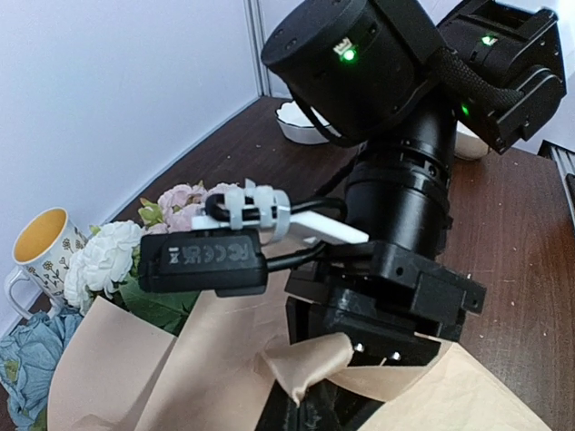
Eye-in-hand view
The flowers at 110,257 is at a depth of 23 cm.
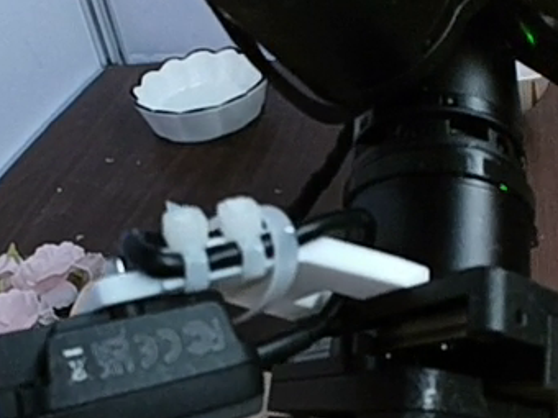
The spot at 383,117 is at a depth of 16 cm.
